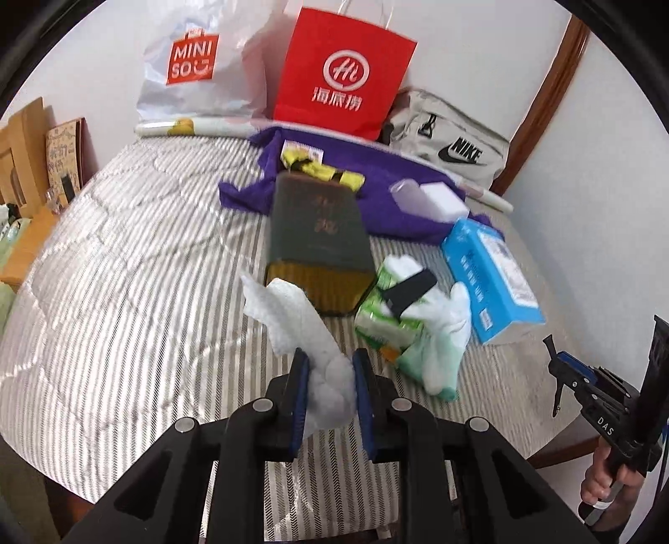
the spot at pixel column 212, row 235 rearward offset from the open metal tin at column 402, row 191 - Not in view.
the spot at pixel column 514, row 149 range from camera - 57 cm.
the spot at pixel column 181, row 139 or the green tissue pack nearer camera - The green tissue pack.
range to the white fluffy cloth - 14 cm.
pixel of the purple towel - column 376, row 196
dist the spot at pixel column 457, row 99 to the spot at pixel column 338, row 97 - 37 cm.
